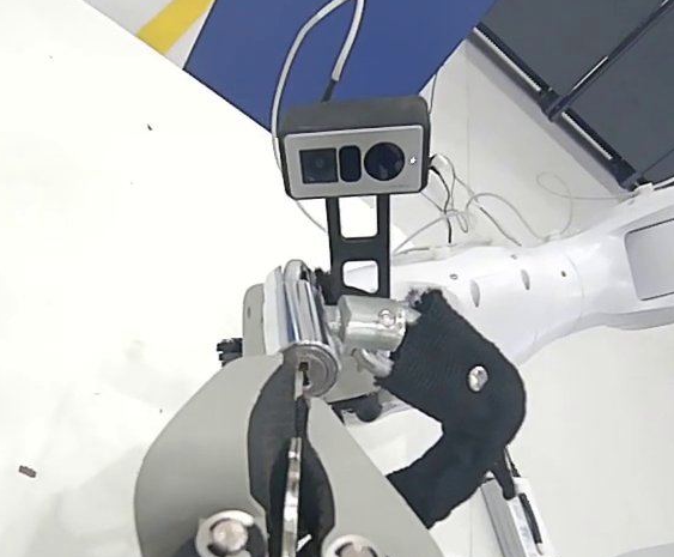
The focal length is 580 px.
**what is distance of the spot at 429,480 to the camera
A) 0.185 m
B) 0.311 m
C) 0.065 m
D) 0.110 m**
A)

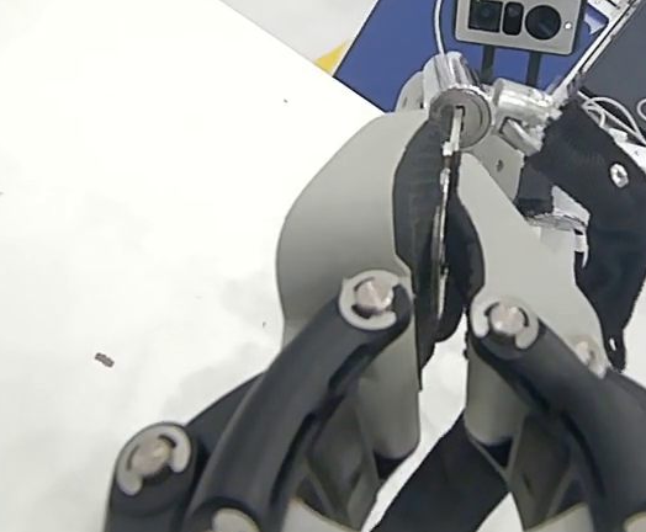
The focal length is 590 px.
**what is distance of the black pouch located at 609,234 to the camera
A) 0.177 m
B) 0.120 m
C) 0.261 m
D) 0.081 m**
A)

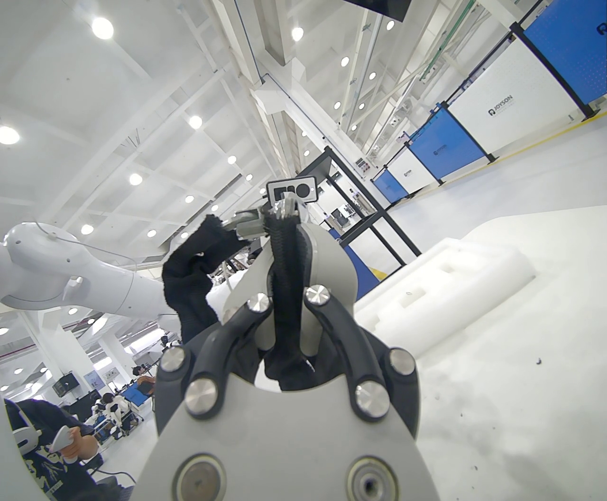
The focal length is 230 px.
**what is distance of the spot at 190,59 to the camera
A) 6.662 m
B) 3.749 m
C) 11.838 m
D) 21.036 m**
B)

